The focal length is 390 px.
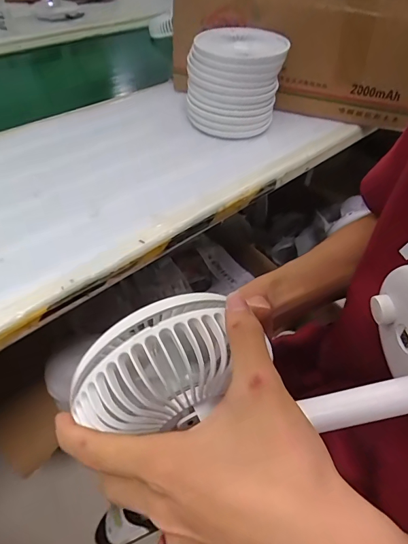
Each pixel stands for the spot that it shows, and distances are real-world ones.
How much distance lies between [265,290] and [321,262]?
80 millimetres

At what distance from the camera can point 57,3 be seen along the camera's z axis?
93.8cm

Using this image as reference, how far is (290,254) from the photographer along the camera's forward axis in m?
1.247

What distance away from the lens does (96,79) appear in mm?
1018

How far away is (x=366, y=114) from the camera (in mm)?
622

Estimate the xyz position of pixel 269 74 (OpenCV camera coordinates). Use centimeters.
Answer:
(9.1, -27.5, 53.7)

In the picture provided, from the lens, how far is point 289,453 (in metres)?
0.170

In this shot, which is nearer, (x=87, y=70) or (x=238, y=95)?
(x=238, y=95)

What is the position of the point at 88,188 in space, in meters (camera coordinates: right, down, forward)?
(-0.146, -0.105, 0.485)

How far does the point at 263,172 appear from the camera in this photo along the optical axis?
0.528 meters

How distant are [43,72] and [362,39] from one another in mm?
708

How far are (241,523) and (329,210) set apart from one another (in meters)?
1.103

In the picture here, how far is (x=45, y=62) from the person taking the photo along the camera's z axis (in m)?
0.885

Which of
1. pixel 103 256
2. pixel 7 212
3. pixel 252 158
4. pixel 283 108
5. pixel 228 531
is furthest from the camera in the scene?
pixel 283 108

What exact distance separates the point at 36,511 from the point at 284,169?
0.929 m

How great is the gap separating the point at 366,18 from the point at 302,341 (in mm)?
454

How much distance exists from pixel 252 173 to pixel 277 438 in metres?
0.411

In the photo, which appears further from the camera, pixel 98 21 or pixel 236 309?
pixel 98 21

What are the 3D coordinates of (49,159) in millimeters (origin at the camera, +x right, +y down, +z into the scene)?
(-212, -154, 527)

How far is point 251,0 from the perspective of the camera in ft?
1.788

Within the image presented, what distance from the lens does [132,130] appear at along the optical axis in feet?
1.915

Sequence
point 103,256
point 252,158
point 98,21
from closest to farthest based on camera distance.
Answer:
point 103,256
point 252,158
point 98,21

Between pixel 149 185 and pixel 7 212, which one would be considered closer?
pixel 7 212
